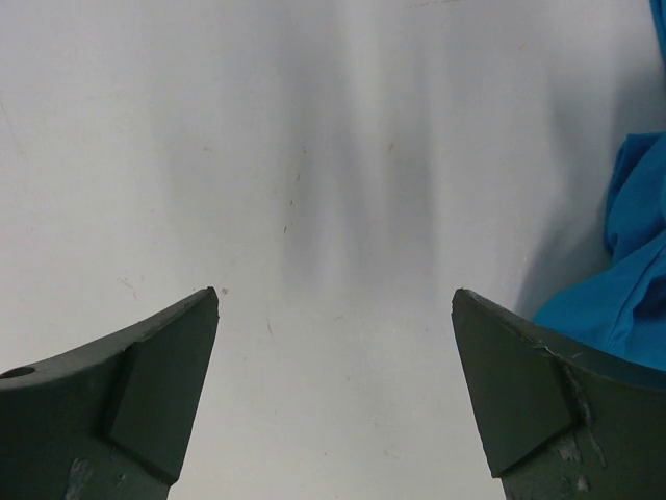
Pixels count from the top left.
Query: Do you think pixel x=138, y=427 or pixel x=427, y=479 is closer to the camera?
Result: Pixel x=138, y=427
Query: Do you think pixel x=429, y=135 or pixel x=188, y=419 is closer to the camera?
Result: Pixel x=188, y=419
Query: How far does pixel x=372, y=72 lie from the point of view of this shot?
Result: 8.4 inches
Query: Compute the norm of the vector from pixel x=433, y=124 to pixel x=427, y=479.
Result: 8.5 inches
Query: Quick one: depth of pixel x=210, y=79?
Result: 9.1 inches
